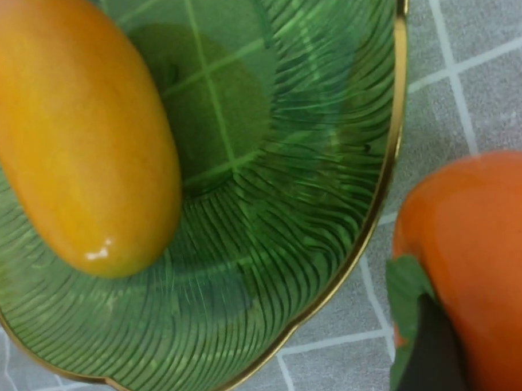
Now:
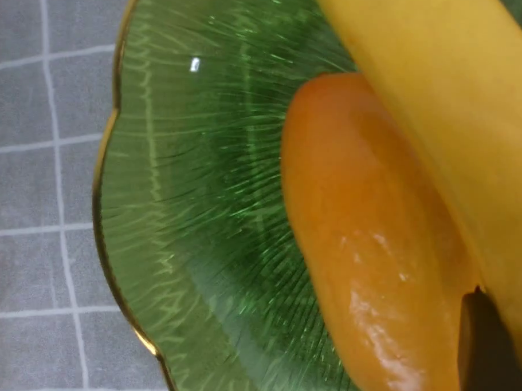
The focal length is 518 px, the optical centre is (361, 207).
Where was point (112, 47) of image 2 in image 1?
out of view
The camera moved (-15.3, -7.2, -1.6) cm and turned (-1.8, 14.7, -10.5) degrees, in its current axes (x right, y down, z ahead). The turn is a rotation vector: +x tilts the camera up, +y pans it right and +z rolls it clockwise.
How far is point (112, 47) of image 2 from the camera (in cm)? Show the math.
Same point in image 1: out of view, so can't triangulate
Depth ≈ 24.2 cm
